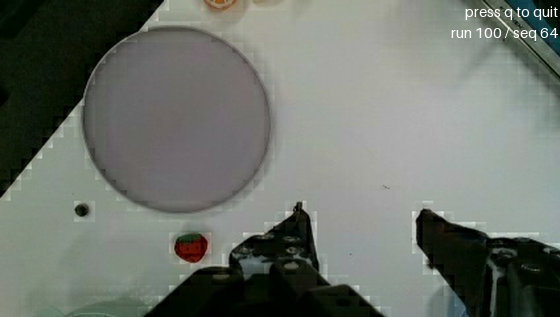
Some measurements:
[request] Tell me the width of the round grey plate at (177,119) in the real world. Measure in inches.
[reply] 9 inches
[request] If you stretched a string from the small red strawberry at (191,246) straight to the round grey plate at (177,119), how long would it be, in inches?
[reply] 6 inches
